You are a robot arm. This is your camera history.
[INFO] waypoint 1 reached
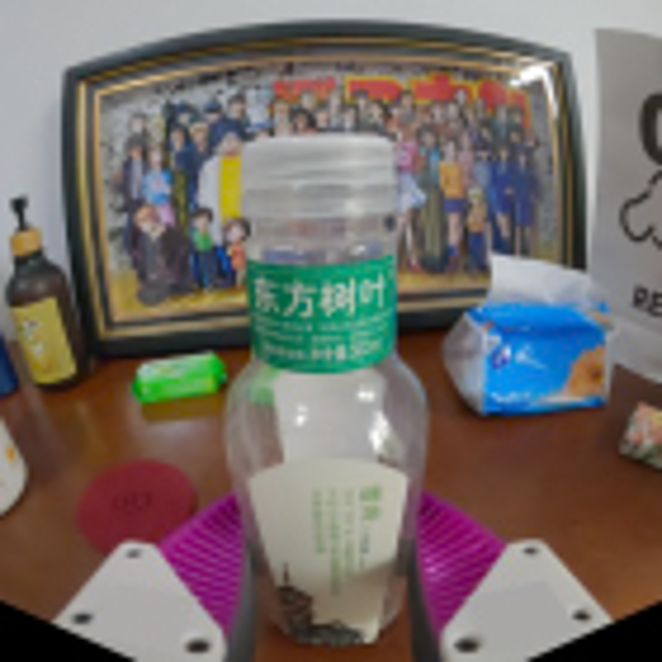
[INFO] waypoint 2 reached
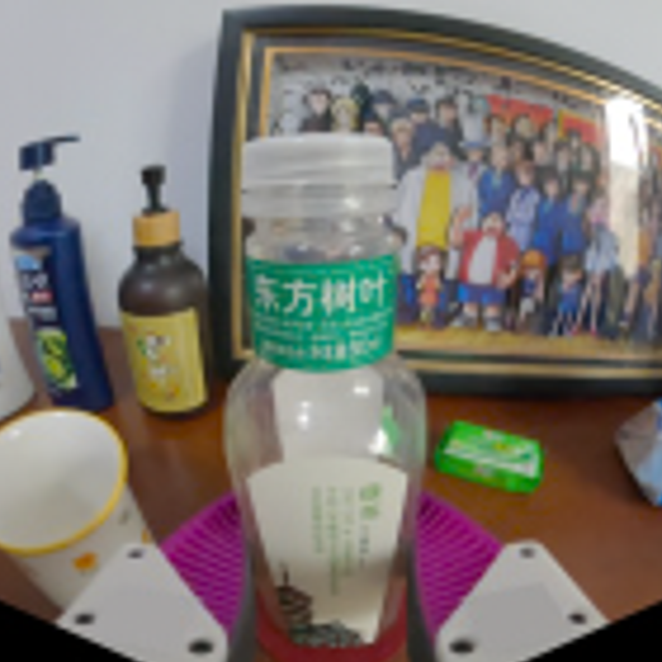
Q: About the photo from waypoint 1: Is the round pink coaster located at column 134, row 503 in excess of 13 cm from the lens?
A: Yep
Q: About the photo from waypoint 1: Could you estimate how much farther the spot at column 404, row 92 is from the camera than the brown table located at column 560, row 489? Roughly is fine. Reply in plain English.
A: About 16 cm further away.
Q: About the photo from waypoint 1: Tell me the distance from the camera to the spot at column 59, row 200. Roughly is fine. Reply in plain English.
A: It's about 43 cm away.
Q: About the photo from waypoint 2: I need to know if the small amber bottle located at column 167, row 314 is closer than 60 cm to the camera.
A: Yep
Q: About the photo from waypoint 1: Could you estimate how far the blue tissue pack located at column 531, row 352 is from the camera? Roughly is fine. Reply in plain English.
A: Roughly 30 cm.
